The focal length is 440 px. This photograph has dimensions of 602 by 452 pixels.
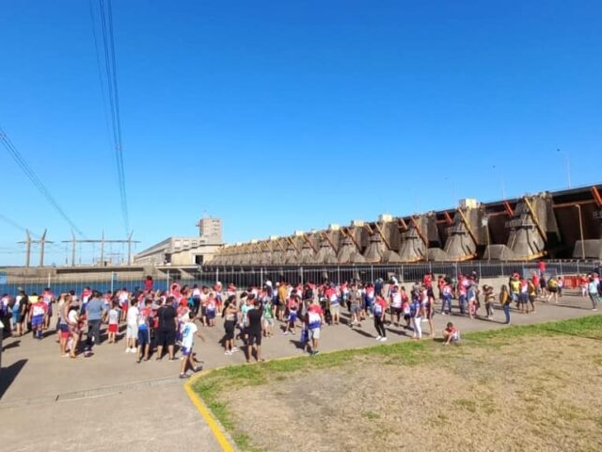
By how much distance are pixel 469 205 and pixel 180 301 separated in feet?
190

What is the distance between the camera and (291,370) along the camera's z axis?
440 inches

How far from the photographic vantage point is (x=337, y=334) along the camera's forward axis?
642 inches

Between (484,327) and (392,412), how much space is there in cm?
1064

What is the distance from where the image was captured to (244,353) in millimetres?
13546

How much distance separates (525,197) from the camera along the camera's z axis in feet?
185

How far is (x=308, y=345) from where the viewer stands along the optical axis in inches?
547

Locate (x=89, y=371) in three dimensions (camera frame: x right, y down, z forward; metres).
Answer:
(-5.46, 3.78, 11.63)

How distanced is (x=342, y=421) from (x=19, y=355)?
444 inches

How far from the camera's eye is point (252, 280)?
28470 mm

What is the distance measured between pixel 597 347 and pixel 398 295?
650 cm

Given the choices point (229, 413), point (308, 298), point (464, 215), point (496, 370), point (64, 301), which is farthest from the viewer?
point (464, 215)

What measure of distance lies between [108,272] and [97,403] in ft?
257

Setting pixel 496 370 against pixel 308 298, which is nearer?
pixel 496 370

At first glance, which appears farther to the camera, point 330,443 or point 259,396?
point 259,396

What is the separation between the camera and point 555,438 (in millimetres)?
6389

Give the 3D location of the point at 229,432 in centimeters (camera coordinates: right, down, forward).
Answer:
(-112, 325, 694)

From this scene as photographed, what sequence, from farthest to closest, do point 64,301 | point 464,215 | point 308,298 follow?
point 464,215 → point 308,298 → point 64,301

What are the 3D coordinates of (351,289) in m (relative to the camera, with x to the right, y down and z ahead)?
(2.35, 2.93, 20.05)

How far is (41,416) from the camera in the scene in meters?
8.15

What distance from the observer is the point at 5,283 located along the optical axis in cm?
2009

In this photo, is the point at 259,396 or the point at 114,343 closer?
the point at 259,396

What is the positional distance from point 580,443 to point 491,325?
11.5m
